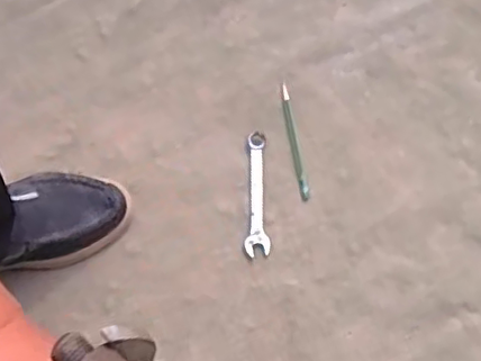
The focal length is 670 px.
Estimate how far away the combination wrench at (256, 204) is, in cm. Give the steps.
Edges: (257, 132), (256, 258)
Actual size across the line of sight: about 15.3 cm
Apparent size = sqrt((257 - 256)^2 + (258 - 132)^2) = 126 px
Depth = focal length * actual size / apparent size = 670 * 15.3 / 126 = 81.4 cm
